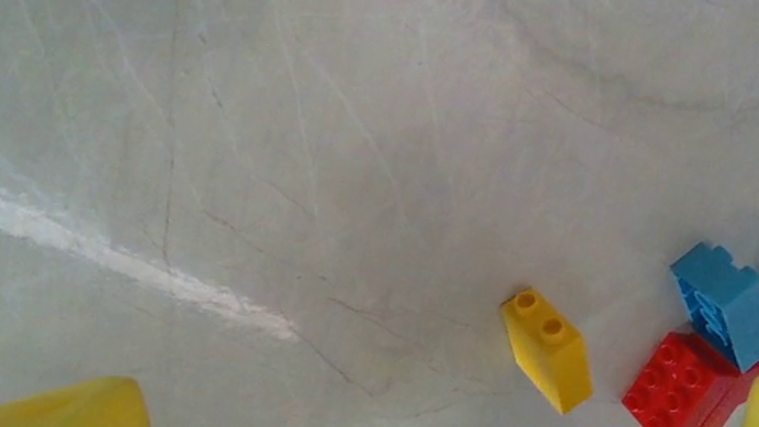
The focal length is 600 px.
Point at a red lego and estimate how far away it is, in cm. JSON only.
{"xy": [680, 386], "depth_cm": 29.0}
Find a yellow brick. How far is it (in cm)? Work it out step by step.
Location: (548, 344)
Edges: (508, 302), (589, 395)
Size in pixels = sqrt((589 - 508)**2 + (395 - 302)**2) = 123 px
Actual size ~ 4.8 cm
Distance from the camera = focal length * actual size / size in pixels = 600 * 4.8 / 123 = 23.4 cm
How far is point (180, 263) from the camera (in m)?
0.168
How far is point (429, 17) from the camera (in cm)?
16.4
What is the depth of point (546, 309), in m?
0.229
